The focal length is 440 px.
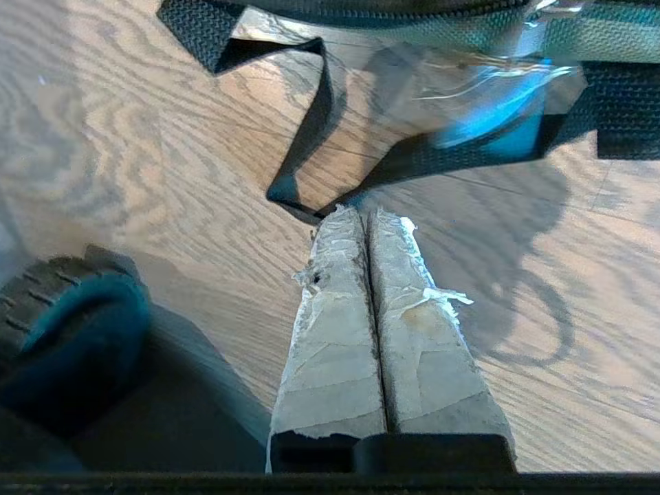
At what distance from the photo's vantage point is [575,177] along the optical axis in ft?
0.811

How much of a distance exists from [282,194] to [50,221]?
0.276 meters

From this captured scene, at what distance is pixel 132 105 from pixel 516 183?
284 millimetres

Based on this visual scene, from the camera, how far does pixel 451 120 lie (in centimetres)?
25.8

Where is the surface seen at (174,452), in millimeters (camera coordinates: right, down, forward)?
(-128, 168, 360)

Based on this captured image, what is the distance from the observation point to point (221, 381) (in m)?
0.451

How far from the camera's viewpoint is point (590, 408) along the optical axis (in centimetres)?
30.7

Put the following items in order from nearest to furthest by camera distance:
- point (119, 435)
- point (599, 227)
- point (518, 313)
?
point (599, 227) → point (518, 313) → point (119, 435)

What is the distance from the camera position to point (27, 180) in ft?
1.410

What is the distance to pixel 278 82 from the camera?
0.948 feet

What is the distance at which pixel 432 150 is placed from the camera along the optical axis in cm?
26.5

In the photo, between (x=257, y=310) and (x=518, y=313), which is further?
(x=257, y=310)

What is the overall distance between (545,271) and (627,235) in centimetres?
4.8

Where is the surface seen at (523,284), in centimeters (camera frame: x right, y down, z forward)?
(12.4, 2.4, 28.6)

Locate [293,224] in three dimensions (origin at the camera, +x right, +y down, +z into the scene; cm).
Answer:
(-2.8, -1.7, 33.4)

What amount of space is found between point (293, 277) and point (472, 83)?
7.62 inches

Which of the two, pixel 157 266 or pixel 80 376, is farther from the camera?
pixel 157 266

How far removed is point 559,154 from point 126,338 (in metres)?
0.382

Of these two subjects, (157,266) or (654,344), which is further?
(157,266)

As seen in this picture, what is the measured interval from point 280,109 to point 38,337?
24.7 cm

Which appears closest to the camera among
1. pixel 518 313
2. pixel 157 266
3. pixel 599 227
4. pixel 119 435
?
pixel 599 227

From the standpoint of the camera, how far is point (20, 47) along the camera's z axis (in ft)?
1.176

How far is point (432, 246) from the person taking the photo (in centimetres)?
29.8
